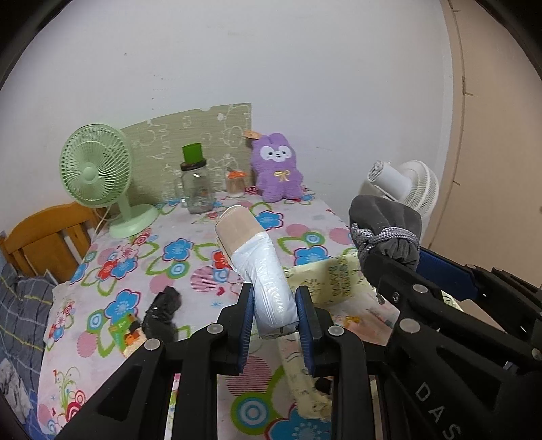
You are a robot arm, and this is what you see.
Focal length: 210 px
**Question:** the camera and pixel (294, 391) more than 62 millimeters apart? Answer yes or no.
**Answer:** Yes

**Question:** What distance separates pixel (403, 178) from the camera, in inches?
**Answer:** It's roughly 25 inches from the lens.

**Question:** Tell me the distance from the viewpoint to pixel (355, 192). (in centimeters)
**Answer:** It's about 83 centimeters away.

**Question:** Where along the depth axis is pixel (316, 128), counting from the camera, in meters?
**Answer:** 0.64 meters, roughly.

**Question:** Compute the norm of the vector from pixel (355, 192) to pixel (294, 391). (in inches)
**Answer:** The distance is about 33 inches.

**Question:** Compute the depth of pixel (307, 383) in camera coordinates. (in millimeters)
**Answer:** I'd say 127 millimeters.

